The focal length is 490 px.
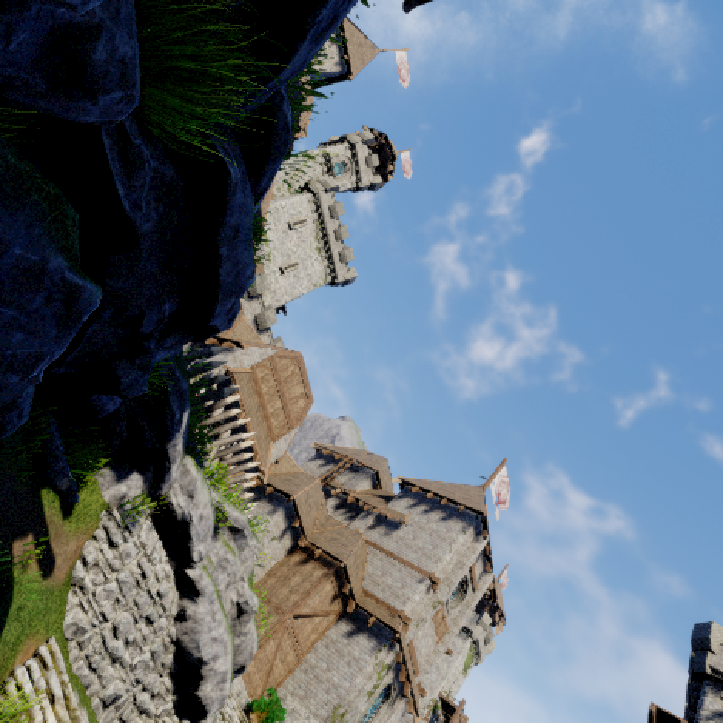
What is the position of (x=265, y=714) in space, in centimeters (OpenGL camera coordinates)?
(-392, -1459, -2206)

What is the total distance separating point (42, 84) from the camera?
2813mm

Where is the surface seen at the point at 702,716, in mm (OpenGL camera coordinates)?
(18728, -19263, -28038)

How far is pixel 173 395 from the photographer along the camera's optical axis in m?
10.8

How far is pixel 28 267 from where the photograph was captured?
2727 mm

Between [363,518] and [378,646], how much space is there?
8625 mm

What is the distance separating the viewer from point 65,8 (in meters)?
1.99

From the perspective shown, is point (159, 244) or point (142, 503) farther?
point (142, 503)

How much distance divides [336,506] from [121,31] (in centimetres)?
3448

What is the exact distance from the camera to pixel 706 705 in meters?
28.4

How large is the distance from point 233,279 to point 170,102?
315 centimetres

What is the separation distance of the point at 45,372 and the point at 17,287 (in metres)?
5.20

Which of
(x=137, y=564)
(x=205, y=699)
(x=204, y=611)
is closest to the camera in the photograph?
(x=137, y=564)

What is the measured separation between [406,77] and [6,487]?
1628 inches

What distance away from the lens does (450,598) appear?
102 feet

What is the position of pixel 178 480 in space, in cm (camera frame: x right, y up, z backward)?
(-459, -292, -1290)

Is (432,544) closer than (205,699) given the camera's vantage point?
No

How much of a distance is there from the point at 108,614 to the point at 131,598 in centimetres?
53

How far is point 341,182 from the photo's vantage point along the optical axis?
183 ft

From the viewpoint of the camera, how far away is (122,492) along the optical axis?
463 inches

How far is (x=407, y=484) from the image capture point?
3561 cm

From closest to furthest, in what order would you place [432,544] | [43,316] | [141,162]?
1. [43,316]
2. [141,162]
3. [432,544]

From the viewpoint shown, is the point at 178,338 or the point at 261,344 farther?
the point at 261,344
